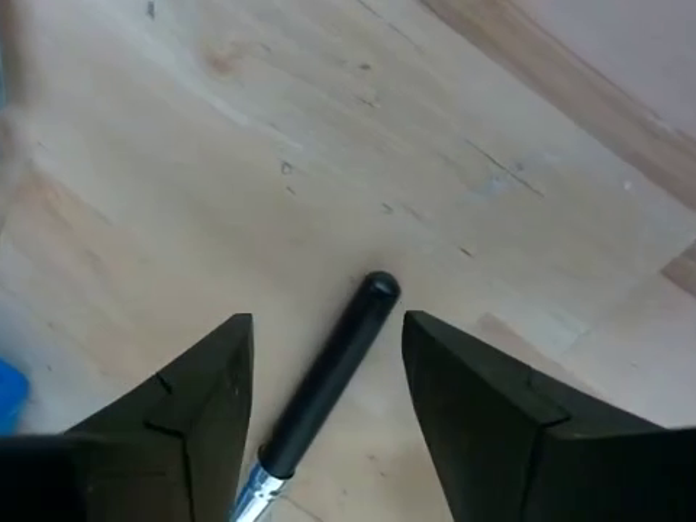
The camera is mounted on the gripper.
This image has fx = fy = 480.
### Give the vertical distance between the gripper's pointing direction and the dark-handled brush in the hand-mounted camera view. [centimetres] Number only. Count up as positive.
-1.7

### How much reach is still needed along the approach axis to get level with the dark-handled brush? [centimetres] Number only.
0.8

